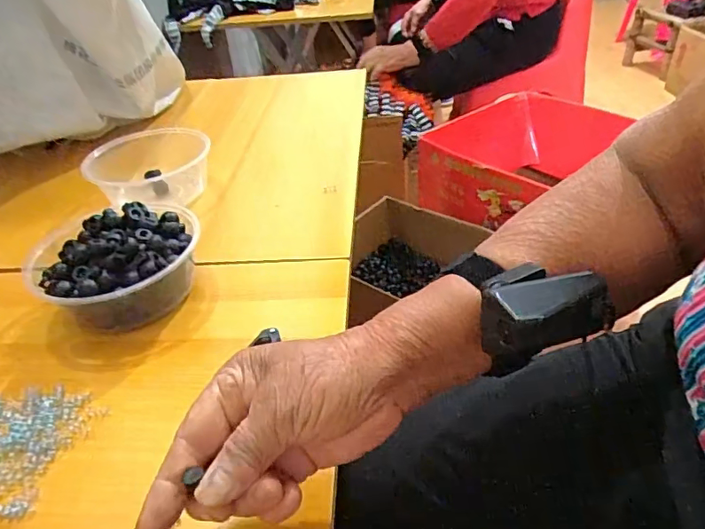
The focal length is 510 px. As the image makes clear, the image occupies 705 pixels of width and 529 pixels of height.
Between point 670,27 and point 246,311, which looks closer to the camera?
point 246,311

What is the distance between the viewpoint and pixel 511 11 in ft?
4.475

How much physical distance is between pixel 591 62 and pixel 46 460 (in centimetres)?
279.1

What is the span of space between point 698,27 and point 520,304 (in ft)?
7.582

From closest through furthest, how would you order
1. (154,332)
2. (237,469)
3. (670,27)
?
(237,469), (154,332), (670,27)

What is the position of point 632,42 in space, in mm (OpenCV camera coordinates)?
(1292, -1023, 2338)

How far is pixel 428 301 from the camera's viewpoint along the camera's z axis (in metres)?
0.274

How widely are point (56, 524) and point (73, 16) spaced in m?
0.591

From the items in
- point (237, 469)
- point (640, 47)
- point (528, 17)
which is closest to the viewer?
point (237, 469)

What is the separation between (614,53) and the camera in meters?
2.486

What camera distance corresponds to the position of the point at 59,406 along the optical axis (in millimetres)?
365

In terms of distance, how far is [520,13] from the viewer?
1.384m

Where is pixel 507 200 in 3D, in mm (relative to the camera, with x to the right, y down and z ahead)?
(283, -117, 925)

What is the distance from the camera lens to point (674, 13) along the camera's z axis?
2.149 metres

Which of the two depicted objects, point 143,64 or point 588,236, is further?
point 143,64

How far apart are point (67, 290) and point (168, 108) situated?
505 millimetres

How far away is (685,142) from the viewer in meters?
0.250

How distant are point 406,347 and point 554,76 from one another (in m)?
1.738

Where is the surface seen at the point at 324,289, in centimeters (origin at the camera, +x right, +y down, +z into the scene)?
(-2.5, 2.3, 45.0)

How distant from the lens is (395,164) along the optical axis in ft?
4.374

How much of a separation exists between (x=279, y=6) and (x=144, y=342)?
1.261 m

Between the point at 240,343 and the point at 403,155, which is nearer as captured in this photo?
the point at 240,343

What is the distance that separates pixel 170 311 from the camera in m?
0.437
